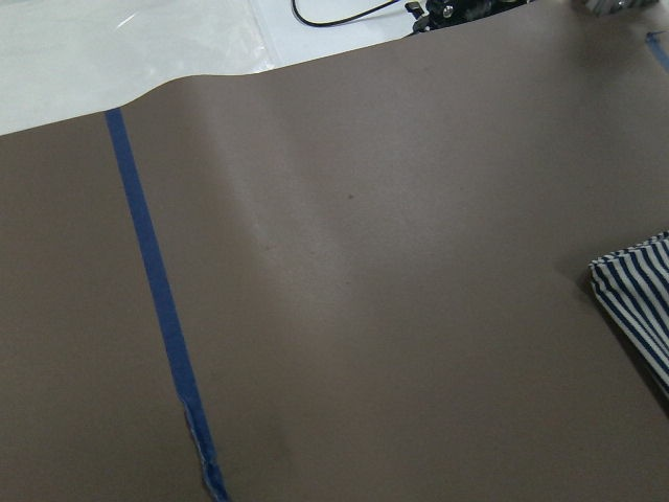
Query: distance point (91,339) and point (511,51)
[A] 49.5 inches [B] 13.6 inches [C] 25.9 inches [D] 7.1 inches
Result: B
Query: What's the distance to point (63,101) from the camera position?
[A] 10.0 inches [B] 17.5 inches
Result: B
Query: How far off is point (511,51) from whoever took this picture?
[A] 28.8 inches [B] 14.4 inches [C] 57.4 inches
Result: B
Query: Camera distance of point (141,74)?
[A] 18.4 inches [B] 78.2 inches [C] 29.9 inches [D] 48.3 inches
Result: A
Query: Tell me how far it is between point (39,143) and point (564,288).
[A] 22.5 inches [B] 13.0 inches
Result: B
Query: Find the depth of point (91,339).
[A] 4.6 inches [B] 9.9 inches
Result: B
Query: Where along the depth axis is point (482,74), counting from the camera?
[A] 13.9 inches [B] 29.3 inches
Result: A
